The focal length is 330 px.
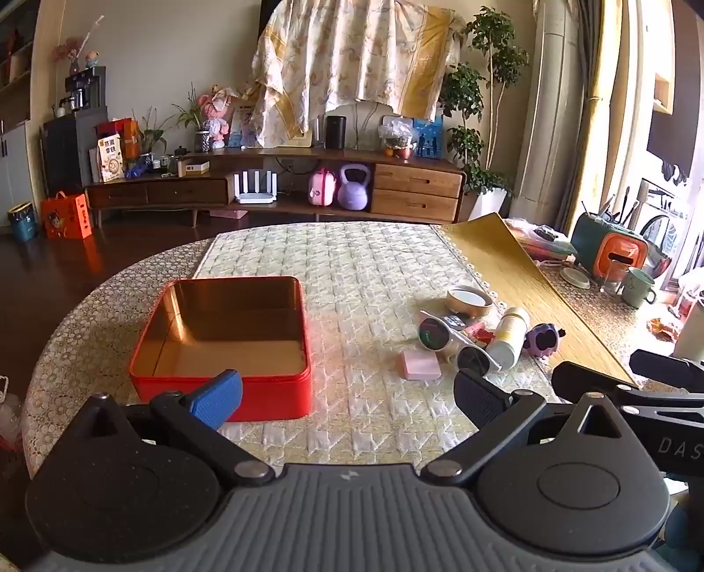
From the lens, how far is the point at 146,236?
1.757 m

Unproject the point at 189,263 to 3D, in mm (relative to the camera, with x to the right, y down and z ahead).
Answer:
(-302, -57, 576)

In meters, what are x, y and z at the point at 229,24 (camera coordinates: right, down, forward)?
(-0.737, -1.670, 1.439)

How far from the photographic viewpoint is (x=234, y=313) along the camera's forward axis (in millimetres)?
439

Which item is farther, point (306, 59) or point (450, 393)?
point (306, 59)

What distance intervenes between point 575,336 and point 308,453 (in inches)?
18.26

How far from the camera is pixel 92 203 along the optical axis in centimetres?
173.6

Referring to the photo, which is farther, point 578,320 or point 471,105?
point 471,105

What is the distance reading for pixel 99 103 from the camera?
160.2 centimetres

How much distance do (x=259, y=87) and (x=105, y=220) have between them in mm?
1472

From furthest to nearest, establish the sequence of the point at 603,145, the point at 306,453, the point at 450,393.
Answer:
the point at 603,145 → the point at 450,393 → the point at 306,453

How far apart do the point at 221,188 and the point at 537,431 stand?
6.424ft

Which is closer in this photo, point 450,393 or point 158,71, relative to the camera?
point 450,393

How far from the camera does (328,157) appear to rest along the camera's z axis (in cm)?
170.3

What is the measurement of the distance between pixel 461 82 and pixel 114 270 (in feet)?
6.917

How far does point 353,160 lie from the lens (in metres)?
1.708

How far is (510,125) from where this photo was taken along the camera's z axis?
1.640 meters

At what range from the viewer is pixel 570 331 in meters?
0.472

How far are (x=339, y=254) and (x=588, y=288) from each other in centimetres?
58.0

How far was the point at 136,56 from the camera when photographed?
1490mm

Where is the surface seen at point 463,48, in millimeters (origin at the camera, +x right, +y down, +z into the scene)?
(676, -1444, 1461)

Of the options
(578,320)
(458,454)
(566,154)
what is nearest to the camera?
(458,454)

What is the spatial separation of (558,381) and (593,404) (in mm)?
119
